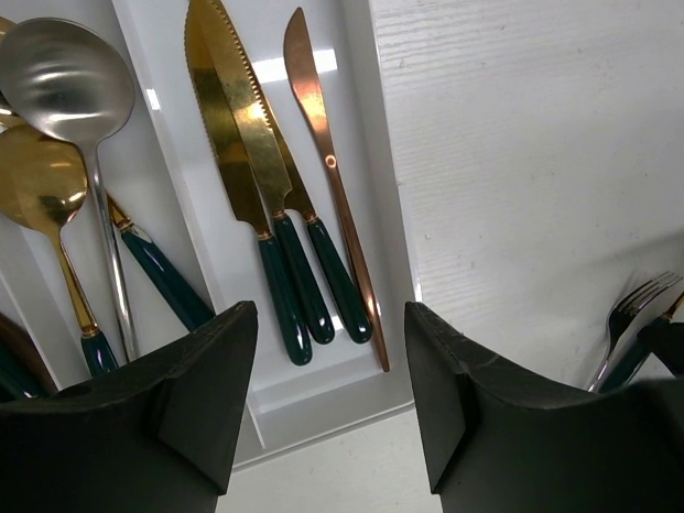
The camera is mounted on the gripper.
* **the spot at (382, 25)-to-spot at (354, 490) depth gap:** 8.8 centimetres
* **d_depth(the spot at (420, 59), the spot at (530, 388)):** 16.6 centimetres
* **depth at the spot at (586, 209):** 29.8 centimetres
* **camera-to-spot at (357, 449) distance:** 30.6 centimetres
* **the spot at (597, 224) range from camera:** 30.5 centimetres
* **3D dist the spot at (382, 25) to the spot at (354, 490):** 30.9 centimetres
